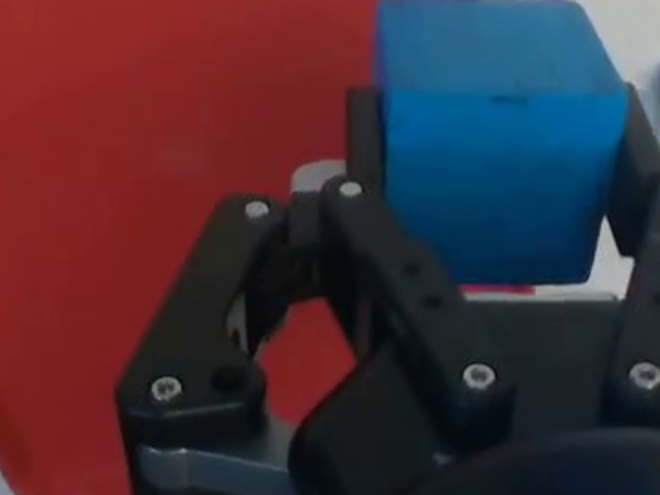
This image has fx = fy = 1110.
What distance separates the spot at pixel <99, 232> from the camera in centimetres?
Somewhere near 45.8 cm.
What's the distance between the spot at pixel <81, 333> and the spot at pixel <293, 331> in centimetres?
approx 9.4 cm
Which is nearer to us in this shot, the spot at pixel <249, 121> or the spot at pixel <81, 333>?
Should be the spot at pixel <249, 121>.
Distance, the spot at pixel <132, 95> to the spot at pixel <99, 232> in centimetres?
Approximately 6.6 cm.
